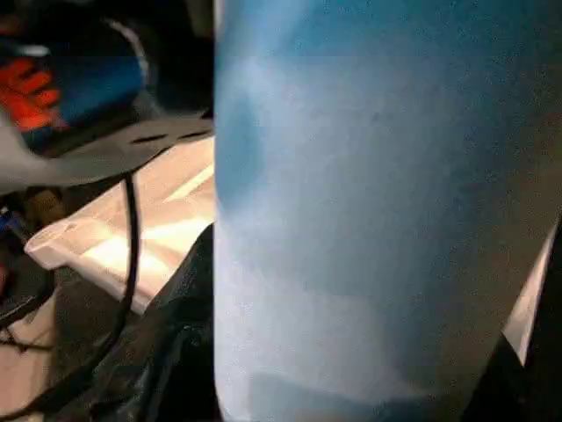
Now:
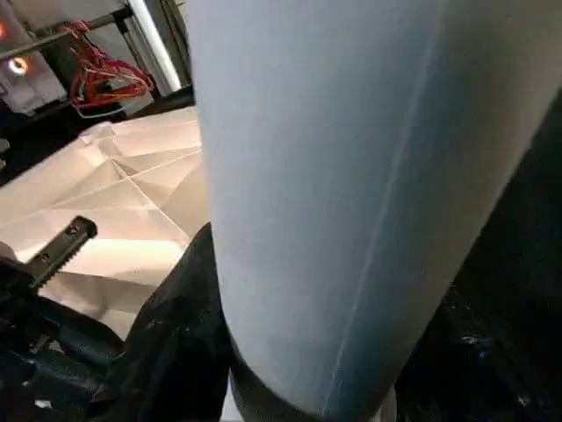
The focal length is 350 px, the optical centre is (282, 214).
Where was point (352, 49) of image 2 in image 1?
out of view
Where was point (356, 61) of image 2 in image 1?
out of view
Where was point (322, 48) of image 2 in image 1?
out of view
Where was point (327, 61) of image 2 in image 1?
out of view
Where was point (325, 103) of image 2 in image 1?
out of view
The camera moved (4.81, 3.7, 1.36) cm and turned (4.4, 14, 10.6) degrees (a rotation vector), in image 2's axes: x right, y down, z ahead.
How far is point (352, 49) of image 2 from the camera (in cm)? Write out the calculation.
In image 1: out of view, so can't triangulate
Estimated depth ≈ 3.6 cm
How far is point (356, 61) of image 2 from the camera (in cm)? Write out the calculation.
In image 1: out of view, so can't triangulate
Estimated depth ≈ 3.7 cm
